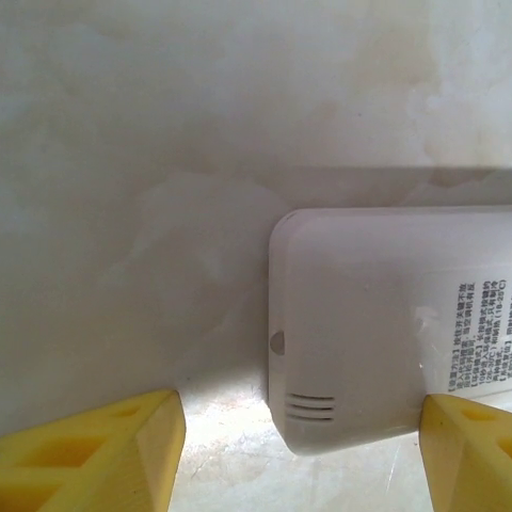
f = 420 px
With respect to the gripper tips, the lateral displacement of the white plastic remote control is 3.0 centimetres to the right.
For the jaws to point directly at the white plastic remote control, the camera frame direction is up.
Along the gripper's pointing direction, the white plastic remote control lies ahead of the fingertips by 0.6 centimetres.
